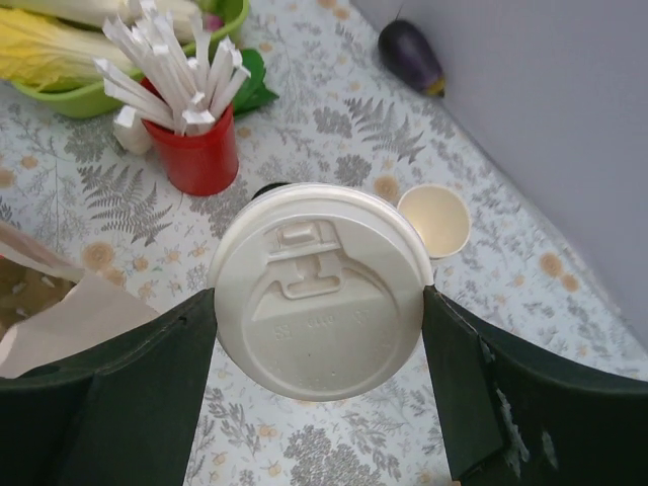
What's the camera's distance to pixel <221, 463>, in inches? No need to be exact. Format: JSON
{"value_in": 19}

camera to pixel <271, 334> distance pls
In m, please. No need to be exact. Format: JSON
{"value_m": 0.15}

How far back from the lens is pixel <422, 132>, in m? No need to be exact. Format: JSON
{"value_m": 0.67}

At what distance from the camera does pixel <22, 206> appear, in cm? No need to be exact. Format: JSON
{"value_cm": 54}

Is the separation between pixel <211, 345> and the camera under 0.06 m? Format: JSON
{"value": false}

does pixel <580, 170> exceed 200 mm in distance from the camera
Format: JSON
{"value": true}

